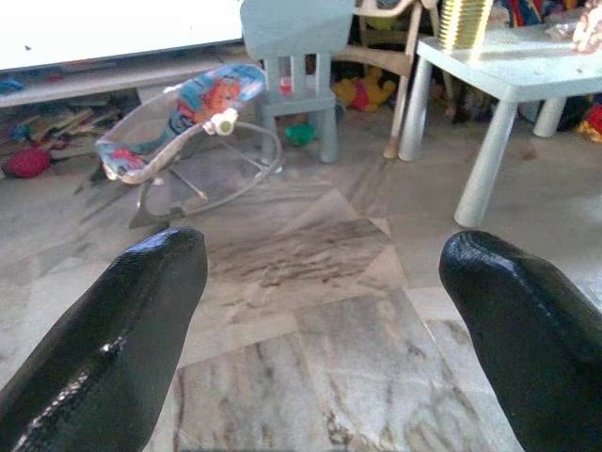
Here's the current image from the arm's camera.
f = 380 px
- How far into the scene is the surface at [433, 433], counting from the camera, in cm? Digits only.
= 77.0
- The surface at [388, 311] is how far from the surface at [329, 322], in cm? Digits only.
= 15.5
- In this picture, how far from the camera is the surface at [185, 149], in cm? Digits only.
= 125.7
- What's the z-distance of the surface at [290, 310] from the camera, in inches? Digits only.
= 39.7
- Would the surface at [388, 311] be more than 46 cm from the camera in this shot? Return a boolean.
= True
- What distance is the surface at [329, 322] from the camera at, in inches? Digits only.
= 38.4
